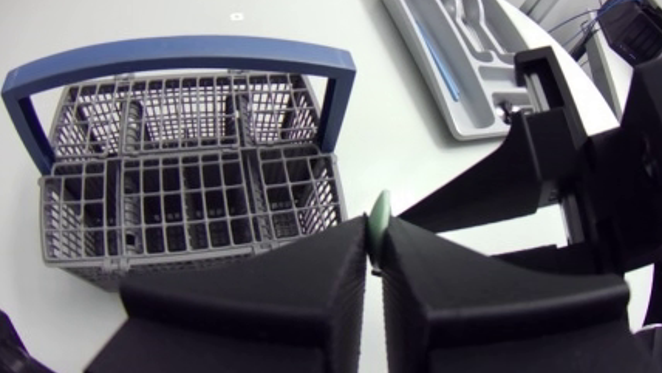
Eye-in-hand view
How much more depth does the grey drawer organizer at (446,44) have than the grey cutlery basket at (189,191)? [inches] Just the number.
12.1
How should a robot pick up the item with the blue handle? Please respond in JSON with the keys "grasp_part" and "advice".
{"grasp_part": "handle", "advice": "Close the gripper around the middle of the handle and lift straight up, keeping the basket level."}
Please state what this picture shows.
The picture shows a robotic gripper holding a thin greenish object above a white table bearing a grey plastic basket with a blue handle and a grey compartment tray.
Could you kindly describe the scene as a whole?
A pale work surface is viewed from above, with a grey lattice basket on the left and a grey tray with compartments at the upper right. Black gripper fingers reach in from the bottom edge and pinch a thin, pale green object. Dark equipment and a blue cable are visible at the right side.
What's the camera's distance to the spot at (161,169)? [inches] Just the number.
8.7
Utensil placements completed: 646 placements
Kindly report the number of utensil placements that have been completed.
646 placements
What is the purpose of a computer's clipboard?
It temporarily stores copied or cut data so that the data may be pasted elsewhere.
